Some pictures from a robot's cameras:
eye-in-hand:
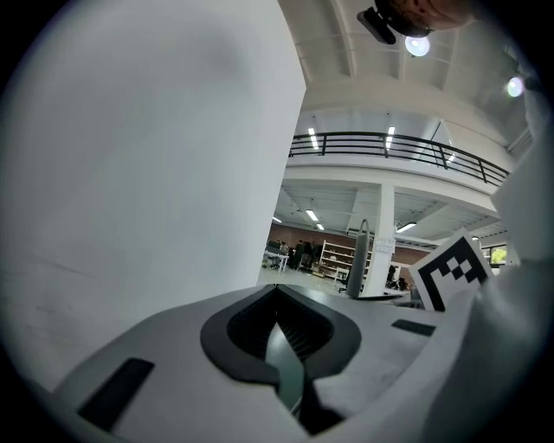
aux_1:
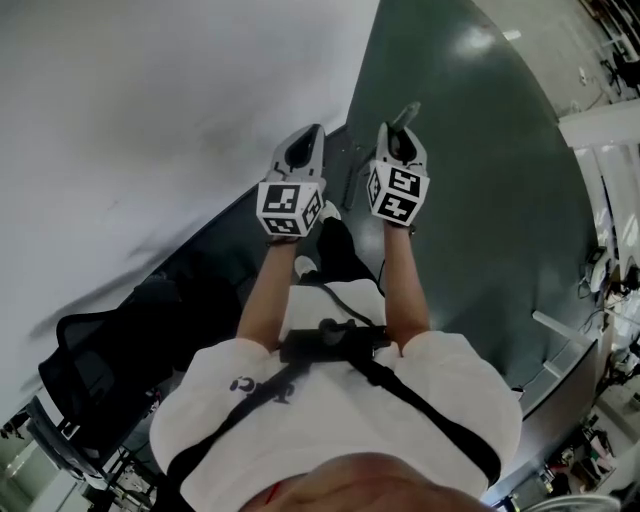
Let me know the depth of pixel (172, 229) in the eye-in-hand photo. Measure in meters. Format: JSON {"value_m": 0.20}
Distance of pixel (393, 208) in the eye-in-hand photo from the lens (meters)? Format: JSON {"value_m": 1.64}
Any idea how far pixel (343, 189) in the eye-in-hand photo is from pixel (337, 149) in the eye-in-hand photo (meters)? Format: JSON {"value_m": 0.96}
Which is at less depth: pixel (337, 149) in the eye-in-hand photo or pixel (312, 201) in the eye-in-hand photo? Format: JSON {"value": "pixel (337, 149) in the eye-in-hand photo"}
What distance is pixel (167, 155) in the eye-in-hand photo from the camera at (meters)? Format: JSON {"value_m": 0.17}
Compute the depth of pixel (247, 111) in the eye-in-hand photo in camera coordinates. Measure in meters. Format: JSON {"value_m": 0.29}
